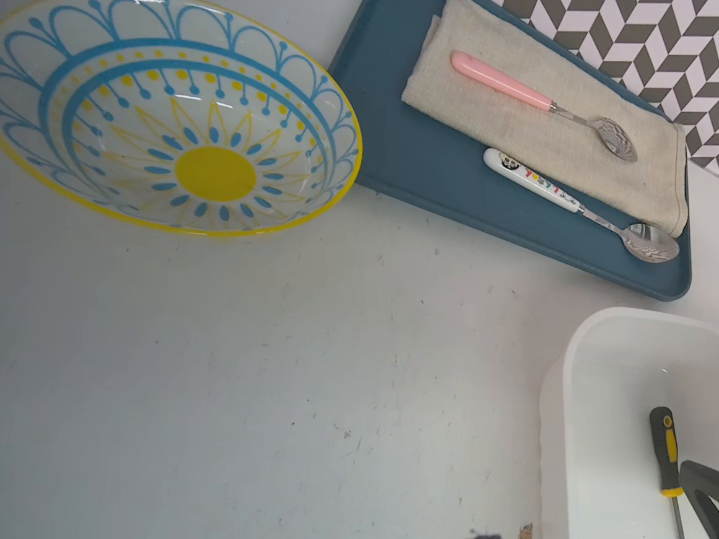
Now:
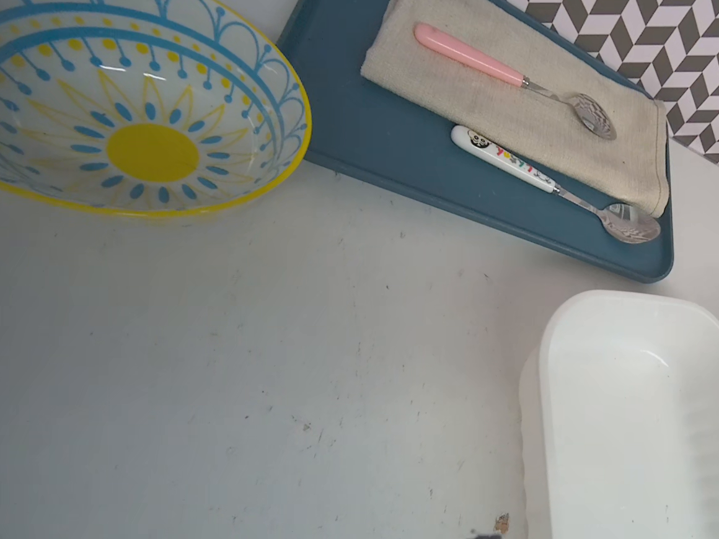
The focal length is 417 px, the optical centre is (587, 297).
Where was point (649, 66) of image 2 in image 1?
[669, 91]
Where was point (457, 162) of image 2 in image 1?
[488, 183]
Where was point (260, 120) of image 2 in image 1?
[312, 144]
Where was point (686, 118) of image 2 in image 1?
[704, 141]
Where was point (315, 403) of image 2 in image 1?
[356, 411]
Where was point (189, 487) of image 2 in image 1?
[243, 487]
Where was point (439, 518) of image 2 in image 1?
[467, 526]
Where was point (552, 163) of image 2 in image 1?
[577, 184]
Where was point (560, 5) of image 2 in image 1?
[586, 33]
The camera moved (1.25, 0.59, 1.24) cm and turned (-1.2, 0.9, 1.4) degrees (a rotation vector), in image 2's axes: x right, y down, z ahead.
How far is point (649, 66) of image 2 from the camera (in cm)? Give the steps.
In image 1: (669, 91)
Lens distortion: small, but non-square pixels can throw off triangulation
Estimated depth ≈ 43.2 cm
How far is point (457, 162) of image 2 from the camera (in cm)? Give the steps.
In image 1: (488, 183)
Lens distortion: small, but non-square pixels can throw off triangulation
Estimated depth ≈ 32.2 cm
